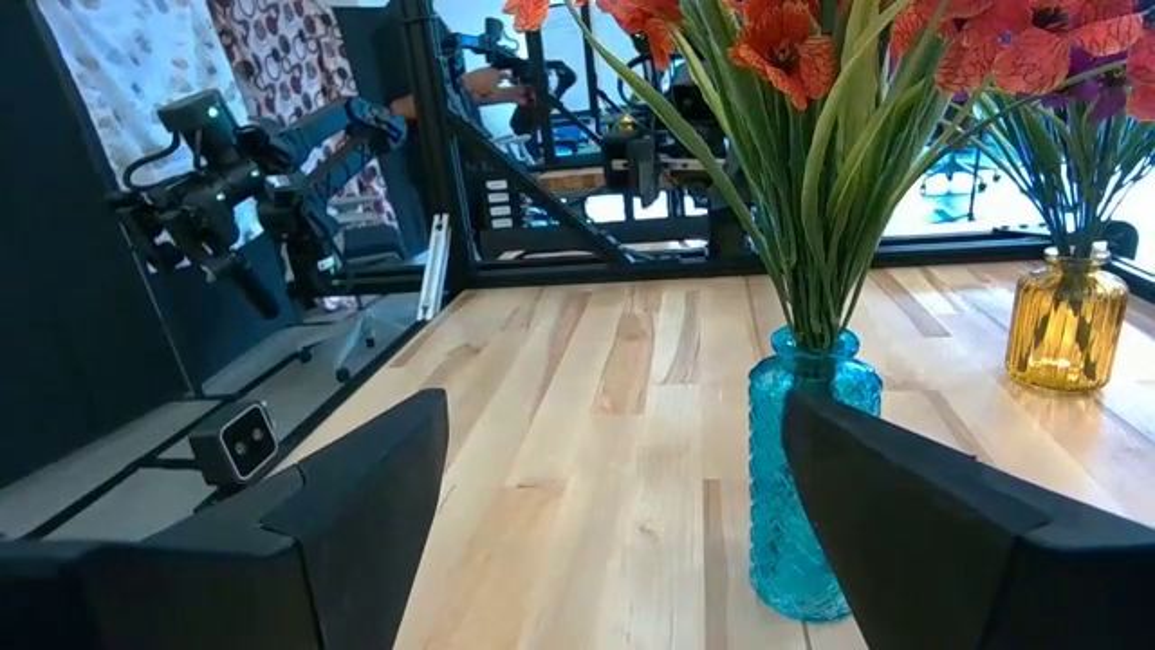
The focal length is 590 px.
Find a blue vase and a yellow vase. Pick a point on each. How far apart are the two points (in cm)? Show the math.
Blue vase: at (791, 576), depth ≈ 25.6 cm
Yellow vase: at (1069, 297), depth ≈ 39.5 cm
Gap across the image ≈ 27.3 cm
Depth gap = 39.5 − 25.6 = 13.9 cm
Straight-line distance = √(gap across the image² + depth gap²) = √(27.3² + 13.9²) = 30.6 cm
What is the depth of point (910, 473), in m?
0.07
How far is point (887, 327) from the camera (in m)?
0.51
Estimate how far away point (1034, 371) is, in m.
0.40
